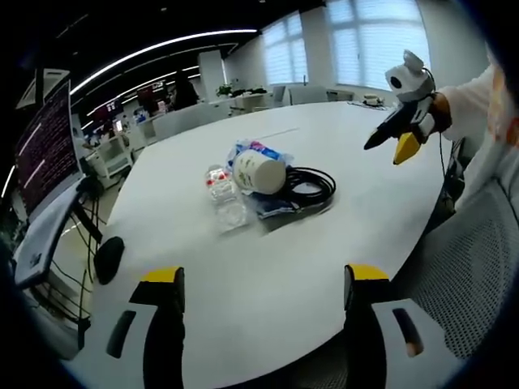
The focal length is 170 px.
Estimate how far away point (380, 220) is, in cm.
23.8
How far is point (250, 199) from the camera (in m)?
0.310
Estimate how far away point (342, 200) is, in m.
0.292
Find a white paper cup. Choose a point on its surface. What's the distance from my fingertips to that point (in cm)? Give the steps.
Where the fingertips would meet: pixel (261, 258), depth ≈ 12.4 cm
White paper cup: pixel (258, 173), depth ≈ 24.3 cm
Forward = object depth − fingertip depth = 24.3 − 12.4 = 11.9 cm
Right of the fingertips ≈ -0.6 cm
Down from the fingertips ≈ -7.7 cm
Distance = √(forward² + right² + down²) = √(11.9² + (-0.6)² + (-7.7)²) = 14.2 cm
